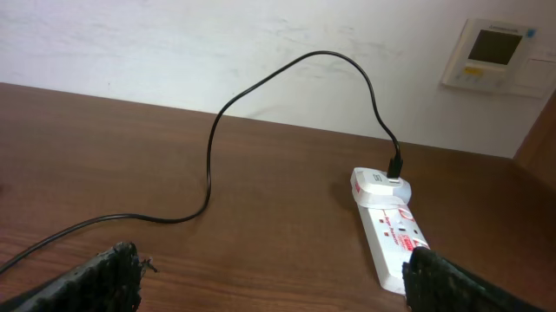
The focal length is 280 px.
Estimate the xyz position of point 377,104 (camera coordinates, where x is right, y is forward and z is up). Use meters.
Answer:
(0.218, 0.602, 0.109)

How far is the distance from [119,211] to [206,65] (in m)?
0.35

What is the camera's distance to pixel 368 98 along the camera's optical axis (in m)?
0.60

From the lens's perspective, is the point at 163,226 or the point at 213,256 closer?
the point at 213,256

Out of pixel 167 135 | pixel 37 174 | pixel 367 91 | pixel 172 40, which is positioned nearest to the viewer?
pixel 37 174

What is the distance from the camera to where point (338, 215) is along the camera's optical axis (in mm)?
383

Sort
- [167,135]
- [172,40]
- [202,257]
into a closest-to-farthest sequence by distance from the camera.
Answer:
1. [202,257]
2. [167,135]
3. [172,40]

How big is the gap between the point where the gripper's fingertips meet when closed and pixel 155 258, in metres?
0.23

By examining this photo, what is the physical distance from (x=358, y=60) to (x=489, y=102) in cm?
30.1

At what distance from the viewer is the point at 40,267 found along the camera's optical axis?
0.843 feet

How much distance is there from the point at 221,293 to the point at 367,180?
21.7cm

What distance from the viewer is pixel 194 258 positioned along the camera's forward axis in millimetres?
289

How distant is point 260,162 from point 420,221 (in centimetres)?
25.6

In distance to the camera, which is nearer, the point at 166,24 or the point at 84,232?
the point at 84,232

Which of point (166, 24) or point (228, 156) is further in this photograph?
point (166, 24)

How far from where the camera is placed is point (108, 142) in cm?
45.8

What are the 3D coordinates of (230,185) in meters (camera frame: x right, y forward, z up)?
(-0.065, 0.407, -0.043)

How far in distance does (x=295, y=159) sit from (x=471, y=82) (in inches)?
15.75

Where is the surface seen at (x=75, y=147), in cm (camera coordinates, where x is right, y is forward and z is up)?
(-31.0, 43.2, 1.1)

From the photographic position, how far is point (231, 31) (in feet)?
1.77

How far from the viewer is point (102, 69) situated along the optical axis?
58.2 cm

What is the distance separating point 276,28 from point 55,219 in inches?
18.05

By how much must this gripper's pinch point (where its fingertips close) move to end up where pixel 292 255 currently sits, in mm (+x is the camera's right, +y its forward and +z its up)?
(19, 217, -76)

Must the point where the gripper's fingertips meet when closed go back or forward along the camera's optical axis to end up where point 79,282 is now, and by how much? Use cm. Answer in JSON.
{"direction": "back", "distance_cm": 2.7}

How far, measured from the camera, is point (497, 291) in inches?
2.48

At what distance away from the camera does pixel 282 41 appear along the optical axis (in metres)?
0.55

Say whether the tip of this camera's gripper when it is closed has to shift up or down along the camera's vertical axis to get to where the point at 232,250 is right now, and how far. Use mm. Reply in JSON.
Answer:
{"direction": "down", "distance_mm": 69}
